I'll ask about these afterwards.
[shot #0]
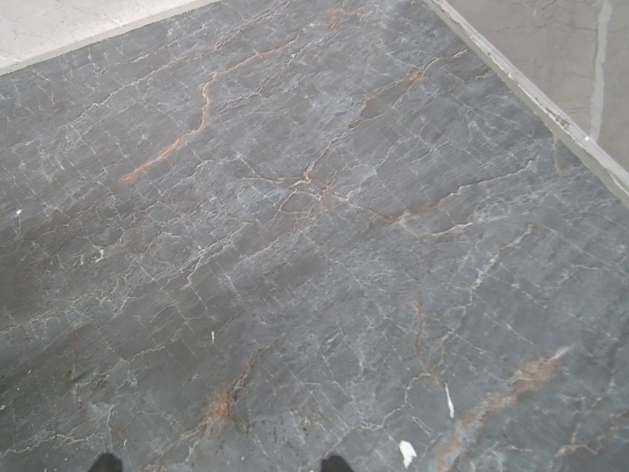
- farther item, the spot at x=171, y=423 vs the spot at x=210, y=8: the spot at x=210, y=8
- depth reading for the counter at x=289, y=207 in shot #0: 26.5cm
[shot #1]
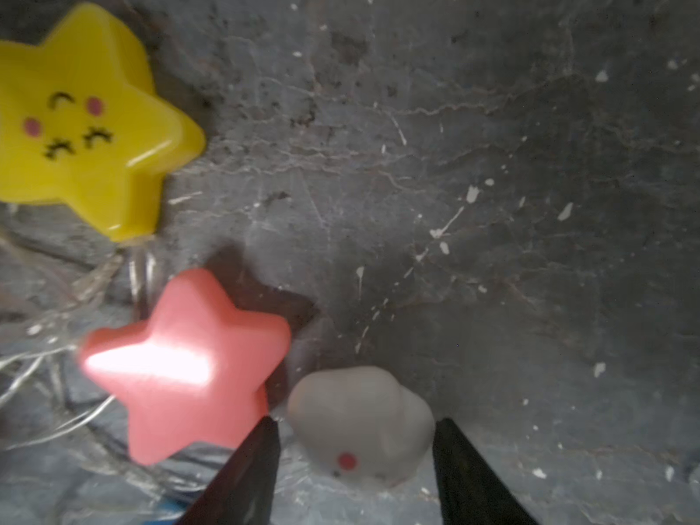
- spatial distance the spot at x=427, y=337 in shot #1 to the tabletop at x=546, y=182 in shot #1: 6.9cm
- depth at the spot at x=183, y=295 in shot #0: 22.6cm
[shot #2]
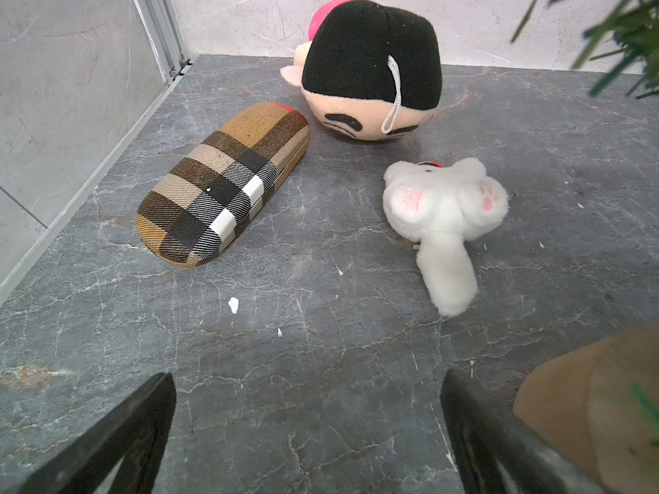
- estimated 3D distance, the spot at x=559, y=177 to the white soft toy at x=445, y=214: 14.5cm
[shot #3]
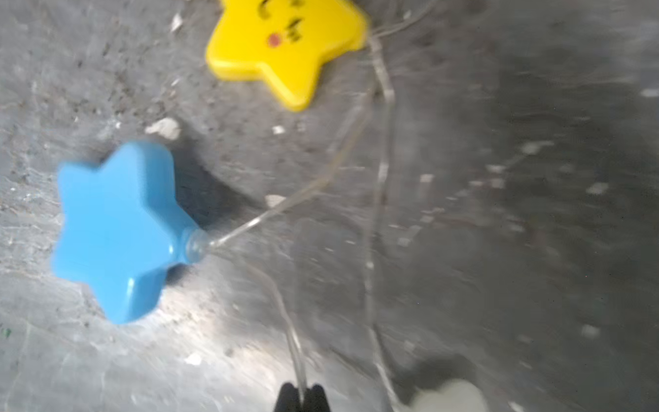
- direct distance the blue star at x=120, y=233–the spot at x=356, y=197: 9.0cm
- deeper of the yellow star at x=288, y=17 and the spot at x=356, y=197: the spot at x=356, y=197
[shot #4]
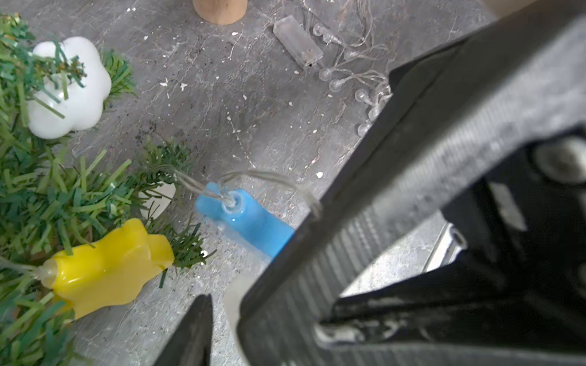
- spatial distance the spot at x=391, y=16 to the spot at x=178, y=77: 36.1cm
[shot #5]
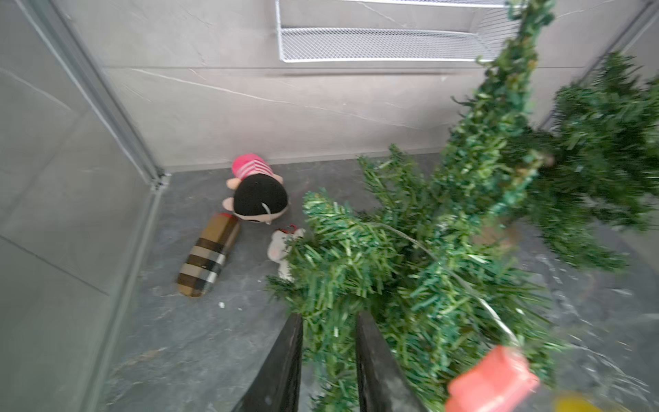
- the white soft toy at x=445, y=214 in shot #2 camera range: 17.2cm
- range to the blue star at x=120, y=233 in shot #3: 11.0cm
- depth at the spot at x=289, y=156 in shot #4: 35.6cm
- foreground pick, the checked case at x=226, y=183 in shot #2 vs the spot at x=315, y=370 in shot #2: the spot at x=315, y=370 in shot #2
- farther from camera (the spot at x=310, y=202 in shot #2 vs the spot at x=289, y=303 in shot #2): the spot at x=310, y=202 in shot #2
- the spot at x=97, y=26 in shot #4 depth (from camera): 34.3cm
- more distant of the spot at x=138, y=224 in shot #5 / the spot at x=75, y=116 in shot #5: the spot at x=138, y=224 in shot #5
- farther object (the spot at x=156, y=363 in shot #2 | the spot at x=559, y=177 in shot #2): the spot at x=559, y=177 in shot #2
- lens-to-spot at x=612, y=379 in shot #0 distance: 23.3cm
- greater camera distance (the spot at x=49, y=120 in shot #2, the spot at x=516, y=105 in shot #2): the spot at x=516, y=105 in shot #2
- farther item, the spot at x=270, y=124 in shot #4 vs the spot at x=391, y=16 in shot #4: the spot at x=391, y=16 in shot #4
